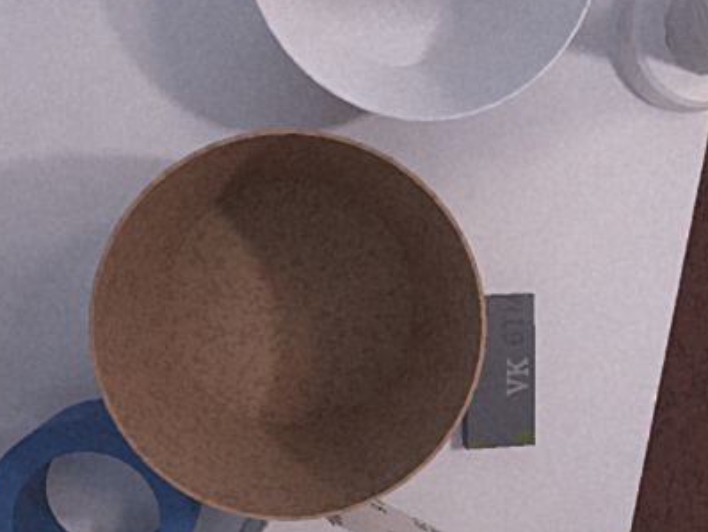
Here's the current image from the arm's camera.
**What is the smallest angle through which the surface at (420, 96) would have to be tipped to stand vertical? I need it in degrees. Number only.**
29

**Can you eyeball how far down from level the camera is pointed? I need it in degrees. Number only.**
84

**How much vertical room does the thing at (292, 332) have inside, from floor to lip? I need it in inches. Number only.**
4

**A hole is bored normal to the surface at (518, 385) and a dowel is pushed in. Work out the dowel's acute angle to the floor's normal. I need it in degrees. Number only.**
0

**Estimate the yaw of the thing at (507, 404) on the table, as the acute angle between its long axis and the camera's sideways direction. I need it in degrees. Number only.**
88

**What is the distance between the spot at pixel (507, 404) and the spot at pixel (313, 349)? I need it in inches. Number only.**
5

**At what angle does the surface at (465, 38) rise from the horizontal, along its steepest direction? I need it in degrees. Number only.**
56

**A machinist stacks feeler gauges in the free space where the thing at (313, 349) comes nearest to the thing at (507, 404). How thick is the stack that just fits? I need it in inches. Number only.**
1

